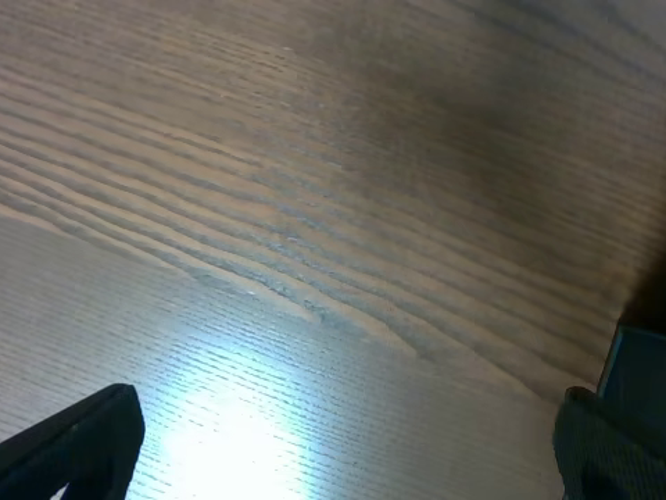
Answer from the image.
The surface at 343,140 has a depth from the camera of 263 mm.
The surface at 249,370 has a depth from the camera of 265 mm.
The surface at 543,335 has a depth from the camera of 262 mm.
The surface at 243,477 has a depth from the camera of 266 mm.
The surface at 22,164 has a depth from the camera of 266 mm.
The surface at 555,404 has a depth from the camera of 262 mm.
